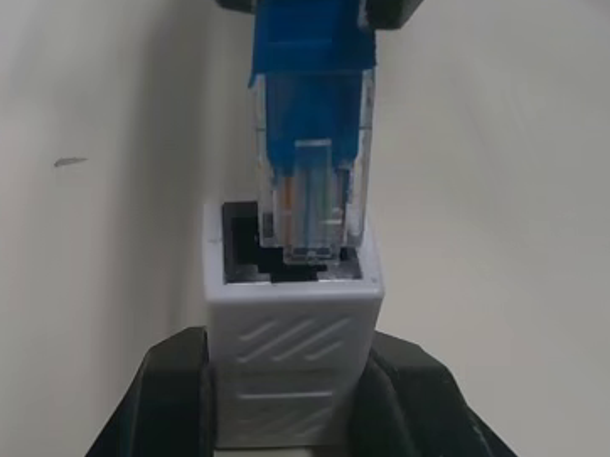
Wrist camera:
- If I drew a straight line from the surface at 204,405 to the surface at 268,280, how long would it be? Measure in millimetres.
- 16mm
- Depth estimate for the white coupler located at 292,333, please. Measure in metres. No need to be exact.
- 0.08m
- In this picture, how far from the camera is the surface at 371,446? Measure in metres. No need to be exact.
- 0.08m
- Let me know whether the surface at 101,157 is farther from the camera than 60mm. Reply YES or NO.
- YES
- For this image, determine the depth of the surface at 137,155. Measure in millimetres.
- 141mm
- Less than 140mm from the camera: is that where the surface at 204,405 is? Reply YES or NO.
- YES
